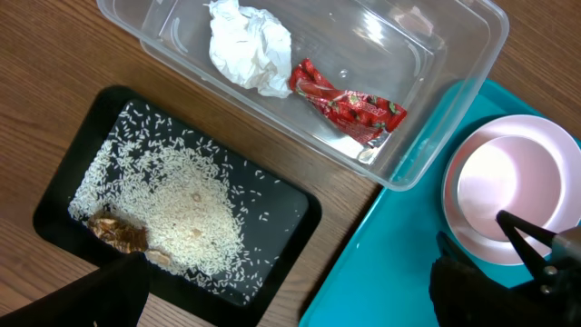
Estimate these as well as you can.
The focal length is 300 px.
Looking at the gripper, is the black tray seen at (279, 236) off to its left or its right?
left
Relative to my fingertips, how far to the side is the white tissue?
left: 4.2 cm
tool tip to the red wrapper, distance please
around 24.1 cm
Camera view: the teal tray seen at (372, 294) left or right of the gripper?
right
would 14 cm of forward travel leave the gripper short of the white tissue
yes
